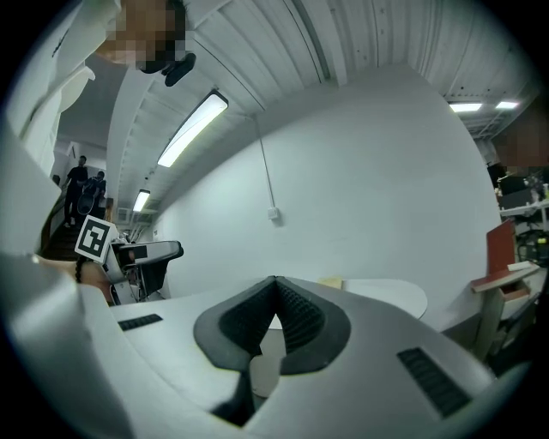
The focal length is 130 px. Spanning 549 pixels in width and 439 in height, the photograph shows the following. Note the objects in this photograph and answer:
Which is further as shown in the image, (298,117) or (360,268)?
(298,117)

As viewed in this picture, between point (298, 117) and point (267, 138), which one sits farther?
point (267, 138)

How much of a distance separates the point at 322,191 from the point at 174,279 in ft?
10.476

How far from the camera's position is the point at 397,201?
708 mm

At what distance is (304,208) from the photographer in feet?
3.365

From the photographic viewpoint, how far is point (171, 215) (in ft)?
7.812

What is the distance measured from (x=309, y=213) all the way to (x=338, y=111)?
987mm

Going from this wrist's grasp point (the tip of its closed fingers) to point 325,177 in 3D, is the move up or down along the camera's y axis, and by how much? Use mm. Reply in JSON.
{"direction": "up", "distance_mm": 358}

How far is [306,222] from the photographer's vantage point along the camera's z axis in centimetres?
100.8

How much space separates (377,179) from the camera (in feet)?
2.562

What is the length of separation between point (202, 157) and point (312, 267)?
2290 mm

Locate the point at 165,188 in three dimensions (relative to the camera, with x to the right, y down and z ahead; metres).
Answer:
(-2.621, -0.648, 2.470)

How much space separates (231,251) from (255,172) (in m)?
0.897

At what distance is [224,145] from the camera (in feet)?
5.381

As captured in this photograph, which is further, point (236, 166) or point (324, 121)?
point (236, 166)

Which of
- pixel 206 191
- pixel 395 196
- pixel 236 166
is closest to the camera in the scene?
pixel 395 196

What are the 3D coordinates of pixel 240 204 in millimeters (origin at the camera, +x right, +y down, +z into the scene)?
(-386, -120, 1358)

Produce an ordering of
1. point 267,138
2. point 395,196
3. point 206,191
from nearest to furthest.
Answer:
point 395,196
point 267,138
point 206,191

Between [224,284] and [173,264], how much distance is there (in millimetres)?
1727

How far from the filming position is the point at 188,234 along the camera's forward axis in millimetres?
1898

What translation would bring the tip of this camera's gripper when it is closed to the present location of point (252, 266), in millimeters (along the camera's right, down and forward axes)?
(-229, 444, 1110)

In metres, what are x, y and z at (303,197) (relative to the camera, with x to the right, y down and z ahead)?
(0.216, -0.148, 1.041)

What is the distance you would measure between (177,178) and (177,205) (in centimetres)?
58.7

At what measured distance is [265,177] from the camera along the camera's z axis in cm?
123.5

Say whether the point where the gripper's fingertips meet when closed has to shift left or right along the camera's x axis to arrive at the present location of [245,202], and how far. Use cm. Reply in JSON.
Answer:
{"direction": "left", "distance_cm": 31.4}

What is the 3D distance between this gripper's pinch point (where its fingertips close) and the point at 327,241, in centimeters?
91.1

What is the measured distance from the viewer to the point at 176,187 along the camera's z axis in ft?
7.766
